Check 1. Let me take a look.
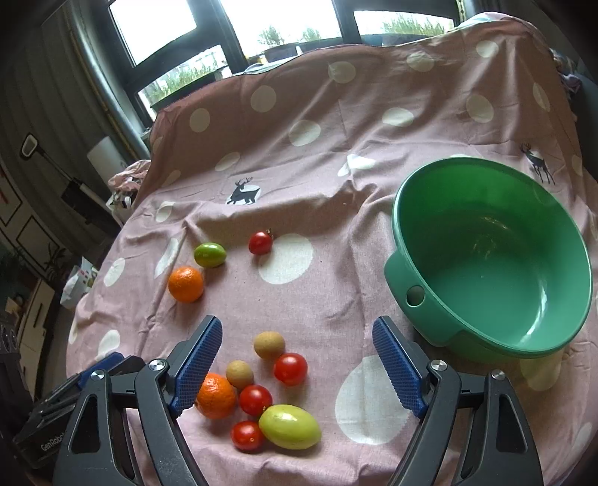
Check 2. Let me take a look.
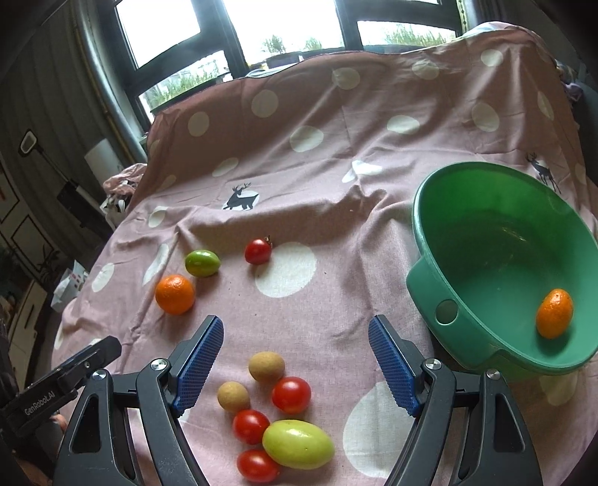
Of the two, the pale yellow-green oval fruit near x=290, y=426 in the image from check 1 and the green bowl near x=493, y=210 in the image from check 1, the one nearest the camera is the pale yellow-green oval fruit.
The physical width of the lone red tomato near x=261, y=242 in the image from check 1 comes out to 1.2 in.
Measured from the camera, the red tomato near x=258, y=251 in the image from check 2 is 9.8 in away.
